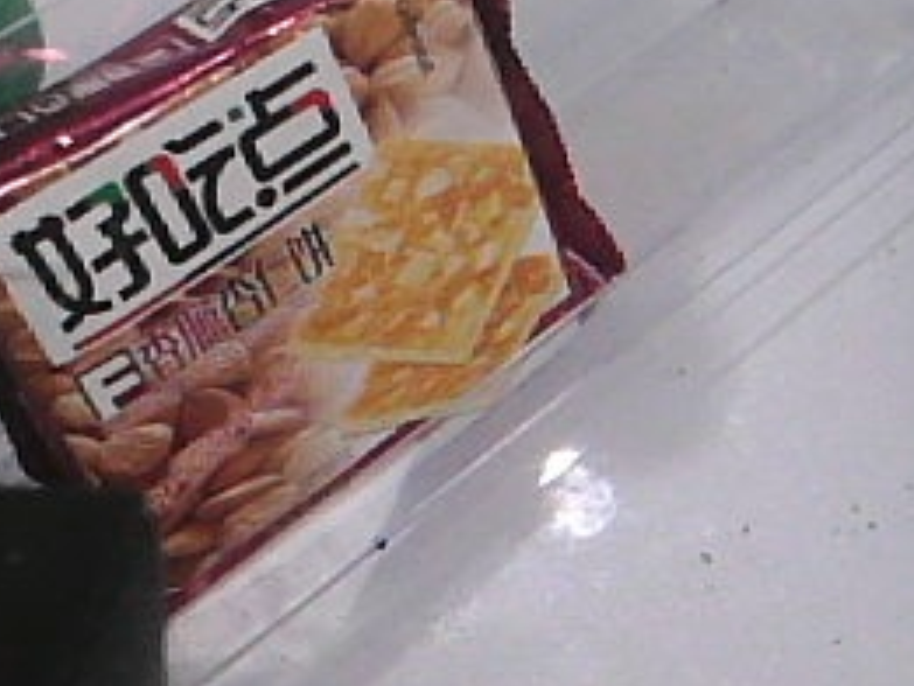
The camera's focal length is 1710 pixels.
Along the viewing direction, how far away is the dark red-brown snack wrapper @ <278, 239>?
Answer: 361mm
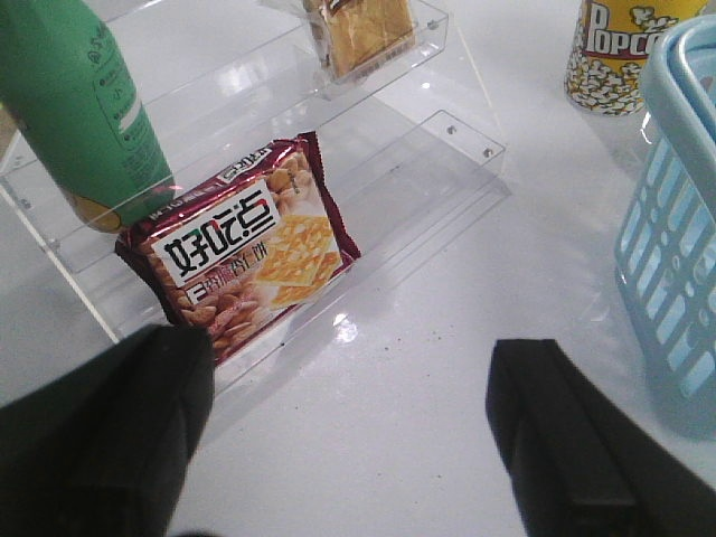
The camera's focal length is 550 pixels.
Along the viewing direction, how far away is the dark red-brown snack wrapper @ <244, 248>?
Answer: 358mm
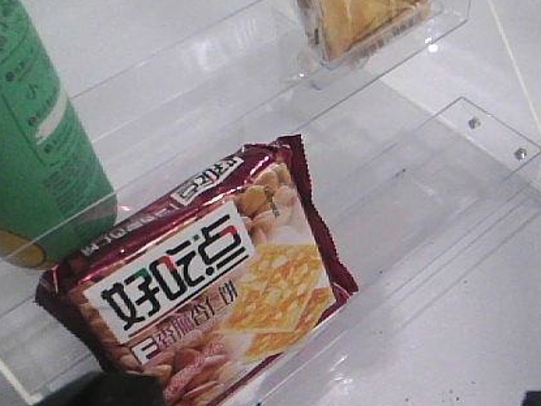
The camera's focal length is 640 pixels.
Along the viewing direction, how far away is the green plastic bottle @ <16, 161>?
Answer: 265mm
